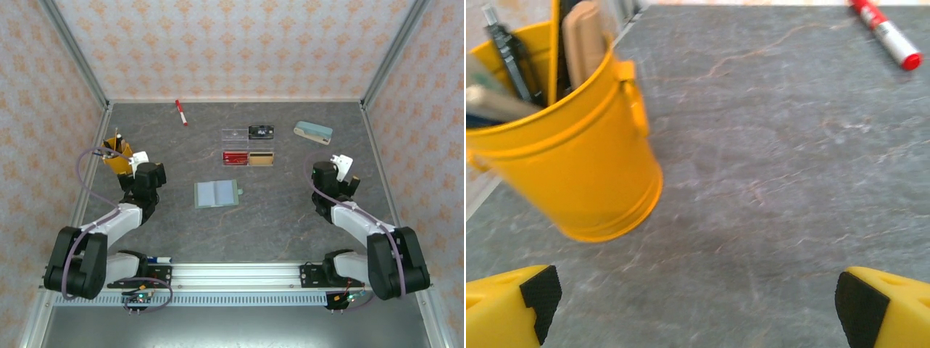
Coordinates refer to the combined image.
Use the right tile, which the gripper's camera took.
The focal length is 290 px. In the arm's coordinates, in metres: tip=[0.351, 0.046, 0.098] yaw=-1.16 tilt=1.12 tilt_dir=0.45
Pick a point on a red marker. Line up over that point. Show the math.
Red marker: at (887, 33)
Spot straight below the gripper: (714, 329)
Gap right in the image ~ 0.190 m
Gap up in the image ~ 0.265 m
Image right, in the arm's axes = (cos(yaw), sin(yaw)) = (cos(-1.16), sin(-1.16)) = (0.399, -0.917)
Image up, in the arm's axes = (-sin(yaw), cos(yaw)) = (0.917, 0.399)
Move = gap right * image right + gap up * image up = 0.190 * (0.399, -0.917) + 0.265 * (0.917, 0.399) = (0.319, -0.068) m
New position = tip + move = (0.351, 0.046) + (0.319, -0.068) = (0.670, -0.022) m
Length of the move = sqrt(0.319**2 + (-0.068)**2) = 0.326 m
Lined up before moving (within 0.02 m)? 0.326 >= 0.02, so no
